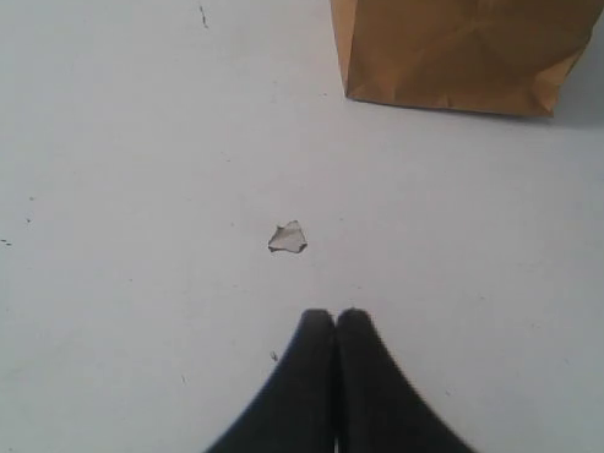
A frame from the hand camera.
Operator: Compute the depth of the point at [188, 404] in camera coordinates. [mm]
Robot: ~271 mm
Operator: I'd like the distance from the camera to the point at [215, 147]. [mm]
Robot: ~373 mm
Operator: I'm wondering how far the point at [188, 404] is from the point at [300, 206]. [mm]
Robot: ~129 mm
Operator: depth check: the point at [150, 449] beyond the point at [407, 222]? Yes or no?
Robot: No
